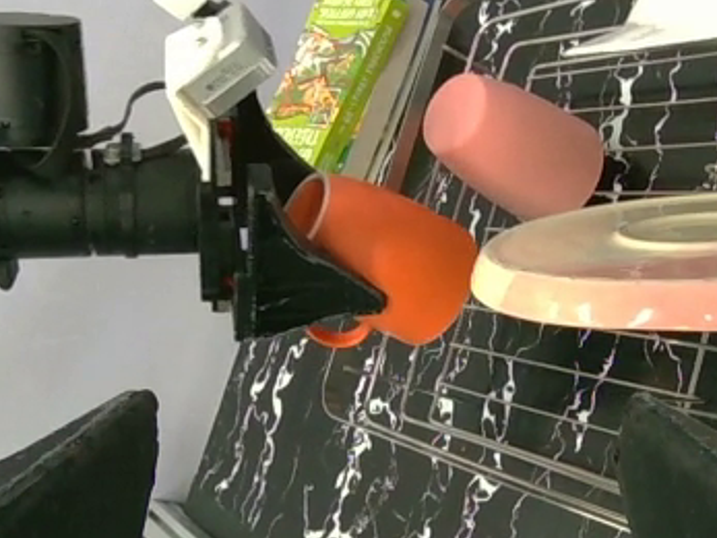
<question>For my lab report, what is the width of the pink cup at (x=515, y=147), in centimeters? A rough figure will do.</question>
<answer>7 centimeters.</answer>
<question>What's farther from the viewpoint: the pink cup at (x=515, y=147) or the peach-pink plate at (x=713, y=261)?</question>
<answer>The pink cup.</answer>
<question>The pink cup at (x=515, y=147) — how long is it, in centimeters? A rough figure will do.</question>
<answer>12 centimeters.</answer>
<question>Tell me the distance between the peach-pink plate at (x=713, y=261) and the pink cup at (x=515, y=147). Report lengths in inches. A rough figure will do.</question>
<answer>8 inches.</answer>
